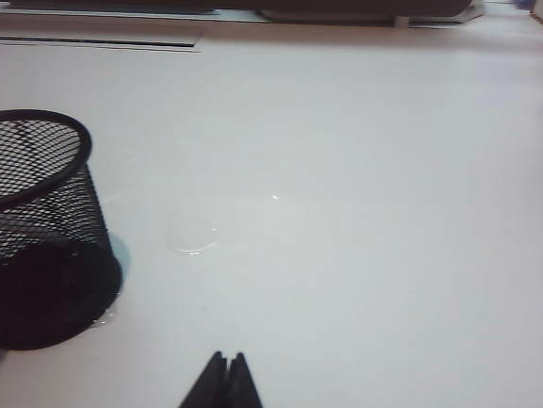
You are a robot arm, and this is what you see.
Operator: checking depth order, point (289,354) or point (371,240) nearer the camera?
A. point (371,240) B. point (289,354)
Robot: B. point (289,354)
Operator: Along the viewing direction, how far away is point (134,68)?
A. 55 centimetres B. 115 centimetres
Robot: A. 55 centimetres
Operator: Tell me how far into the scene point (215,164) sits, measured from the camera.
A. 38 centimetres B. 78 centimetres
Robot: A. 38 centimetres
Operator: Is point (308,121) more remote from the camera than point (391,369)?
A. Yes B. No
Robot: A. Yes
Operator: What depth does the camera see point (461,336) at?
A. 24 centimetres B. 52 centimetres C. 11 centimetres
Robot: A. 24 centimetres
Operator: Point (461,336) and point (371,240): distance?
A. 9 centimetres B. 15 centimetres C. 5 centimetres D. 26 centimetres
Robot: A. 9 centimetres
